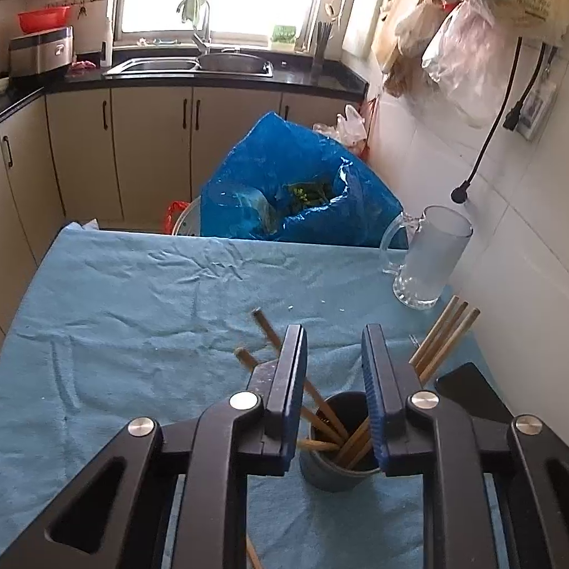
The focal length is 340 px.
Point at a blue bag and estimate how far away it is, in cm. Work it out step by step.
Pixel: (287, 184)
Opposite edges: (214, 173), (384, 184)
Apparent size = √((384 - 214)² + (184 - 173)²) = 170 px
True size ≈ 39.7 cm
Depth = focal length × true size / apparent size = 340 × 39.7 / 170 = 79.4 cm
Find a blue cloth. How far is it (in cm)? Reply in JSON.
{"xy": [126, 327], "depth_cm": 38.0}
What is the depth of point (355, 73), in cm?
145.7
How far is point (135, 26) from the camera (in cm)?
139.7
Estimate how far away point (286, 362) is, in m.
0.10
